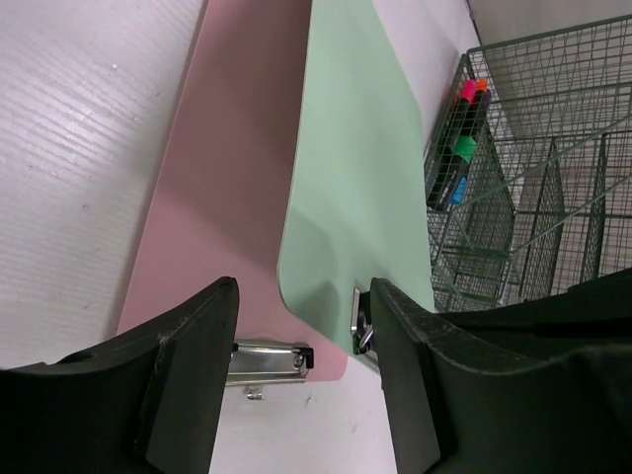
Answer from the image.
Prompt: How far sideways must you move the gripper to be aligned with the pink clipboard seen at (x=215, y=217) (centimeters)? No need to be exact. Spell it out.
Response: Left by five centimetres

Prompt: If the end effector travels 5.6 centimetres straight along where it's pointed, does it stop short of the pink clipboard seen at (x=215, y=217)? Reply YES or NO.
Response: YES

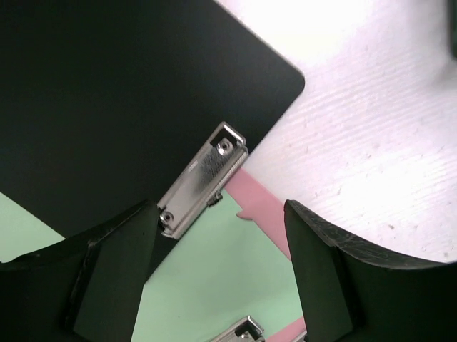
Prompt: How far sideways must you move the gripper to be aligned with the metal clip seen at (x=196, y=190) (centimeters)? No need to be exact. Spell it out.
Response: Left by two centimetres

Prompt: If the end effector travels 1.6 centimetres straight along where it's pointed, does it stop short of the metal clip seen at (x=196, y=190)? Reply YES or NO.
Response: YES

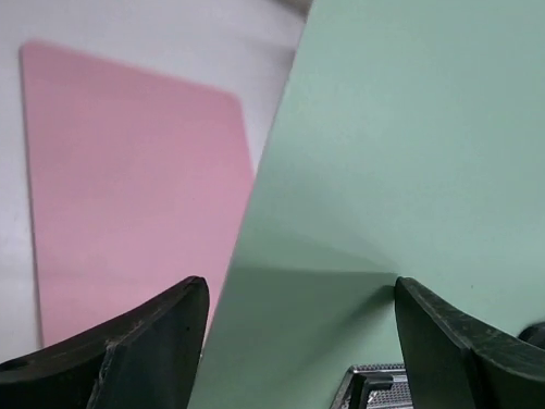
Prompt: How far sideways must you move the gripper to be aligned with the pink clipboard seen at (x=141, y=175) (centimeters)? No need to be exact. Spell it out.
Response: Left by fifteen centimetres

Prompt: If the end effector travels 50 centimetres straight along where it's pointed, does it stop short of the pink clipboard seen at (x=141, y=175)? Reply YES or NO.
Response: NO

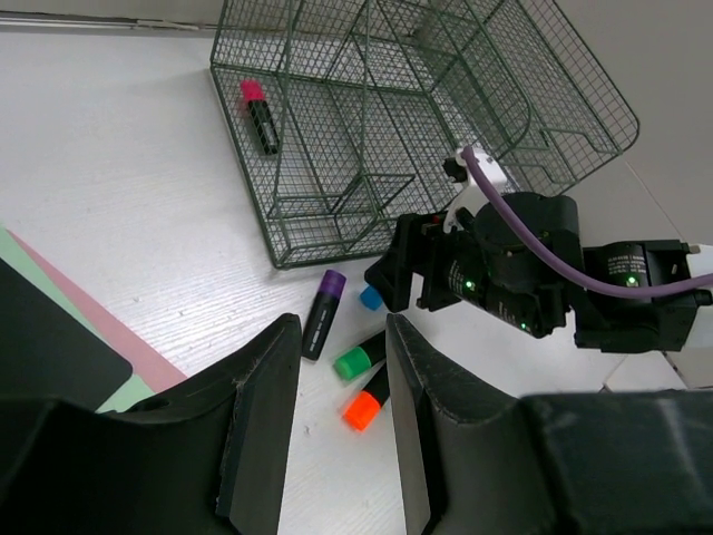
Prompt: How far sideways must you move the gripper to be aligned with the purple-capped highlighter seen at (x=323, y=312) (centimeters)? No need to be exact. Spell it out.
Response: Left by three centimetres

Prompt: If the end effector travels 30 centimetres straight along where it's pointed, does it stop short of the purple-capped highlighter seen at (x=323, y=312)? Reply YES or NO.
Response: NO

